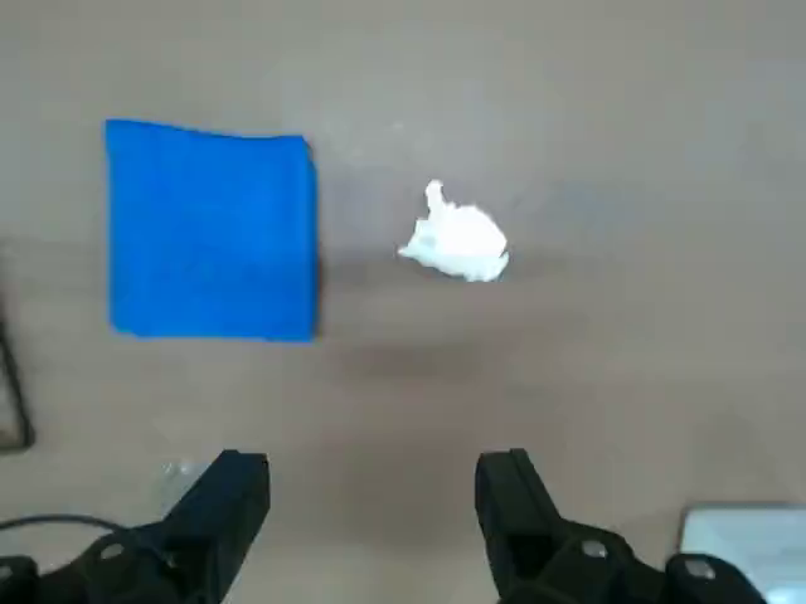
- Can I get the width of the blue cloth at (214, 210)?
1) 0.415 meters
2) 0.270 meters
3) 0.176 meters
4) 0.637 meters
- 3
- How far are the white used tissue at (457, 242) and the blue cloth at (214, 210) from each other?
1) 0.133 meters
2) 0.214 meters
- 2
